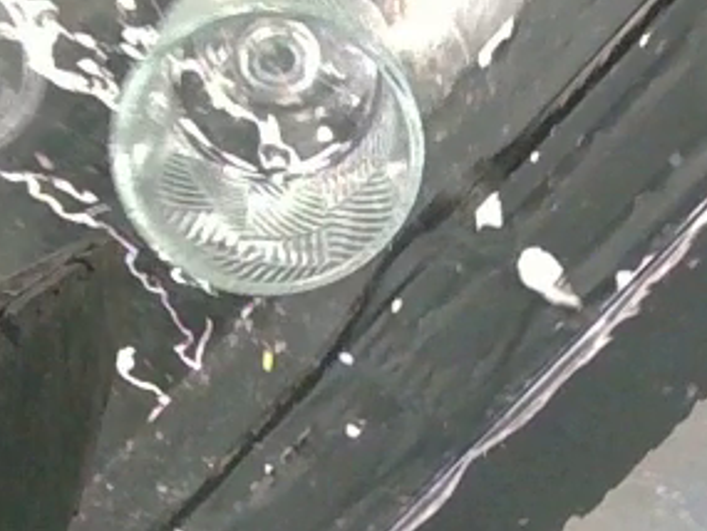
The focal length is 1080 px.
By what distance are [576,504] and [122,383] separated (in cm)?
17.7

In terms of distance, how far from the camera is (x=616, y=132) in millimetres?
359

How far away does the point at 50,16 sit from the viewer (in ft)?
1.098

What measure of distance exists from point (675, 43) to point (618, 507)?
184 mm

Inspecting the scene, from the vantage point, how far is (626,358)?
394 mm

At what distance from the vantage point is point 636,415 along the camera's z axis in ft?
1.328

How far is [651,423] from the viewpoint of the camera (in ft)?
1.332

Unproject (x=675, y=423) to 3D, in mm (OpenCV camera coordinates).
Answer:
(123, 59, 406)

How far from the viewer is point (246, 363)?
0.390 m

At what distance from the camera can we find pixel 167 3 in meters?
0.334

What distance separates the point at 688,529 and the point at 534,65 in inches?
7.96

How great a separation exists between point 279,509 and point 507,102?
176 millimetres

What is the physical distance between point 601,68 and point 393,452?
0.161 m

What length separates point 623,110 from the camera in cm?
35.6

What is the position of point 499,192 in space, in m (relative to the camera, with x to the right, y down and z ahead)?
(0.051, -0.026, 0.367)

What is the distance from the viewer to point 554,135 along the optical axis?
1.178ft

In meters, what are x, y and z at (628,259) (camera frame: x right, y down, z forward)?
(0.099, -0.002, 0.378)
